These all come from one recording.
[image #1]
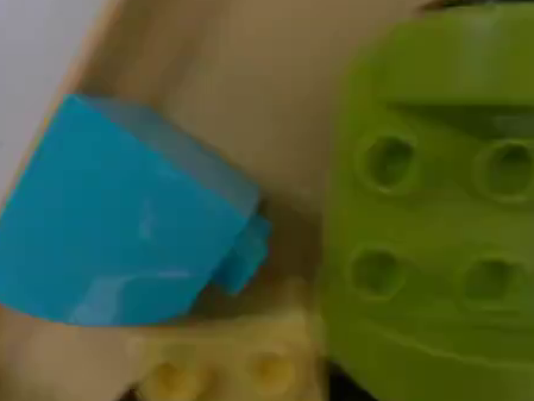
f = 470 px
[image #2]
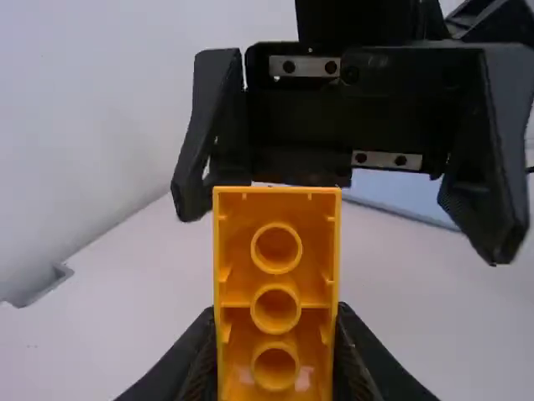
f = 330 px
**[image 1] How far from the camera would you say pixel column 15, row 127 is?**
Roughly 95 mm.

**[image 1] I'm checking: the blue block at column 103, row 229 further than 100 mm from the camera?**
No.

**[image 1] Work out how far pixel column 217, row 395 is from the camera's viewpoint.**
About 75 mm from the camera.

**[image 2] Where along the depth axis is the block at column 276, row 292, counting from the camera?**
The block at column 276, row 292 sits about 90 mm away.

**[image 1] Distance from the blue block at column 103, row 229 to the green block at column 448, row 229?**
Estimated: 48 mm.

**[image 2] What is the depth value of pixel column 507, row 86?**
That's 103 mm.

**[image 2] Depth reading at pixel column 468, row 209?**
Looks like 108 mm.

